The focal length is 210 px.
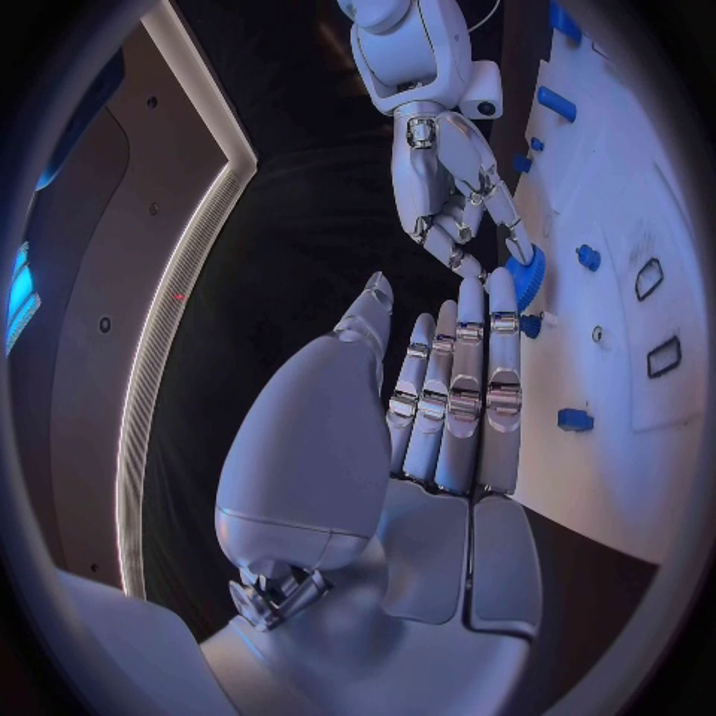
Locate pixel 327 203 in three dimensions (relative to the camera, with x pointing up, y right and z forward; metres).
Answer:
(0.628, -0.169, 0.901)

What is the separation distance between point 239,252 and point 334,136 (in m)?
0.911

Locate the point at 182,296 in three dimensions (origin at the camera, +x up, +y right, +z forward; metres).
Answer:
(0.344, -1.215, 1.036)

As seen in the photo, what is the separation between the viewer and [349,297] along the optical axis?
2.376 ft

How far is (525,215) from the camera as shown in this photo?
0.217 metres

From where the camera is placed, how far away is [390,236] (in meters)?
0.739

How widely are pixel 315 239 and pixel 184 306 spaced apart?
40.39 inches

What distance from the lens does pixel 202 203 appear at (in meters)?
1.102

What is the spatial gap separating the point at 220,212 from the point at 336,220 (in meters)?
1.129

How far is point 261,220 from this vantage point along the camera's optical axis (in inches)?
41.38

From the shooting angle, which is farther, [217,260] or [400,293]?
[217,260]

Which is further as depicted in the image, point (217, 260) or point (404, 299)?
point (217, 260)

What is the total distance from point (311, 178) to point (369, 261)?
0.719 meters

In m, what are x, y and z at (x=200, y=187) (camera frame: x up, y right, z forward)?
(1.103, -1.283, 1.083)

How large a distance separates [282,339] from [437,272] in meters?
0.616

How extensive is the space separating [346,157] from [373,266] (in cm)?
73.3

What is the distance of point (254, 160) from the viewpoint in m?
1.323

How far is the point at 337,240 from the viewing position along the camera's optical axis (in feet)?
2.669

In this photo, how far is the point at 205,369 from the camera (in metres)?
0.877

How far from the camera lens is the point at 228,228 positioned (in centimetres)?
117.9

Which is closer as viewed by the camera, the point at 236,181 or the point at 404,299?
the point at 404,299
